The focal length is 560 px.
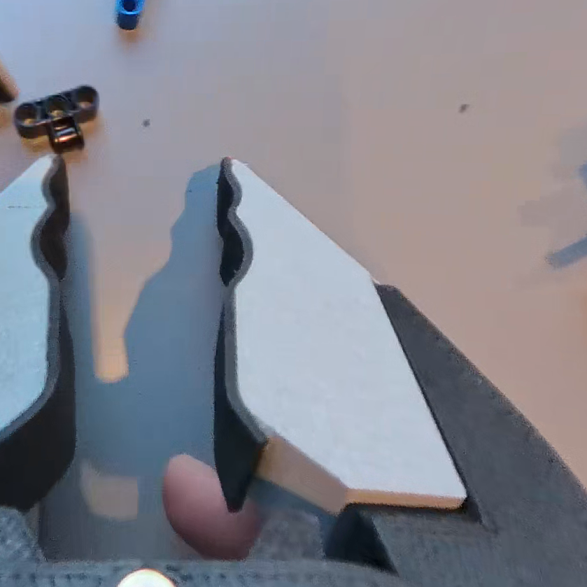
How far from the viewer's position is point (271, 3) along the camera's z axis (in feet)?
0.544

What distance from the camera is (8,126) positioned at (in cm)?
13.5

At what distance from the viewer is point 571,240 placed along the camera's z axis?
0.618 ft

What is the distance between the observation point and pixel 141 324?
142mm

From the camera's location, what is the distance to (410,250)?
0.171 metres

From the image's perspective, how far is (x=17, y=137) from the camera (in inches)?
5.31
